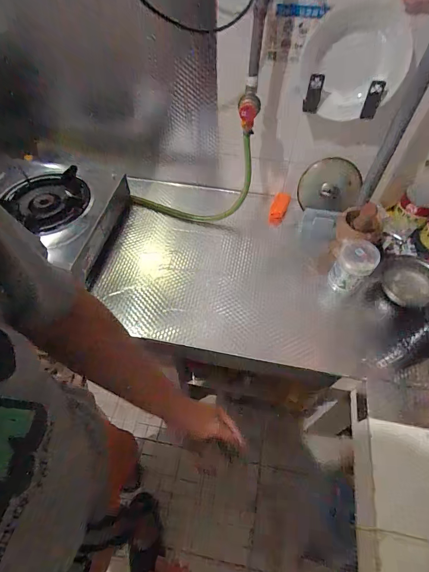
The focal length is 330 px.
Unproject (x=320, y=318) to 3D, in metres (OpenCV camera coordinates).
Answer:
(0.273, 0.084, 0.846)

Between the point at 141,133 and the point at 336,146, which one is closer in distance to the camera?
the point at 336,146

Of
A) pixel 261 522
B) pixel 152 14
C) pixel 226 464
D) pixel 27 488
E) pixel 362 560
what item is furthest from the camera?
pixel 226 464

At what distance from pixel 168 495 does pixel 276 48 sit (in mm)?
1416

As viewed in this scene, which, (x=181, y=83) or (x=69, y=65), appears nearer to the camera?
(x=181, y=83)

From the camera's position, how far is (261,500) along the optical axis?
3.747ft

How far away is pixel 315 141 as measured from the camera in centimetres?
80.5

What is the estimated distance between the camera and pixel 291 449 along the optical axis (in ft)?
3.833

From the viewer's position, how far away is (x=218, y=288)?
3.006 ft

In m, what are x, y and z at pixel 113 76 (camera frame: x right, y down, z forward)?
(-0.254, -0.529, 0.824)

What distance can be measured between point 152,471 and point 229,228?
3.180 feet

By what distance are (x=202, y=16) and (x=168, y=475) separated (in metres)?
1.376

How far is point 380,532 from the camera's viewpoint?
53.9 cm

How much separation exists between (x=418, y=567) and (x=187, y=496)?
0.893 meters

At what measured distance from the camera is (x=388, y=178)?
0.803 meters

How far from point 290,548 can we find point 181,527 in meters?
0.381

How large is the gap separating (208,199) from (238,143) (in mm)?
215

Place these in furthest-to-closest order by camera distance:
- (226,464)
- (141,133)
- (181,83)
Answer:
(226,464) → (141,133) → (181,83)

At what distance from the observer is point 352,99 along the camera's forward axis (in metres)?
0.688

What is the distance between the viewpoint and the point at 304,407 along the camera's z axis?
1057mm

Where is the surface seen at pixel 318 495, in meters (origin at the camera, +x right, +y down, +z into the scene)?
(0.344, 0.690, 1.078)

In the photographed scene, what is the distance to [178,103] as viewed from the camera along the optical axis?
2.724ft

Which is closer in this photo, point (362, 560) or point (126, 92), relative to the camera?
point (362, 560)
